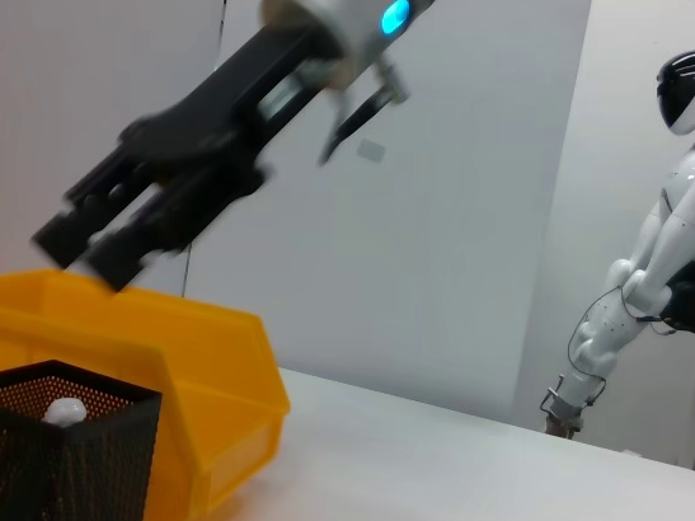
Prompt: Camera distance of the point at (x=507, y=362) in m?
Response: 0.86 meters.

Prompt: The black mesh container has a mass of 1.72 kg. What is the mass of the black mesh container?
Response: 1.72 kg

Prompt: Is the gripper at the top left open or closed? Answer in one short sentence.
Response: The gripper is open, with a gap between its fingertips.

Prompt: Check: the point @ (x=200, y=369) nearer than 0.24 meters to camera?
Response: No.

Prompt: What's the distance from my viewpoint to the point at (x=633, y=192) in m?
Response: 2.36 meters.

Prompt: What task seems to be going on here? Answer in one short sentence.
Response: A robot seems to be moving items into or out of containers on a table.

Prompt: If I drew a straight line from the point at (x=621, y=431) to the point @ (x=200, y=369), how long would it be in m?
Response: 2.00 meters.

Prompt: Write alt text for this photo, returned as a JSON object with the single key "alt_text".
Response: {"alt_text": "A black robot gripper above a yellow bin and a black mesh container on a white table, with a white robot arm in the background."}

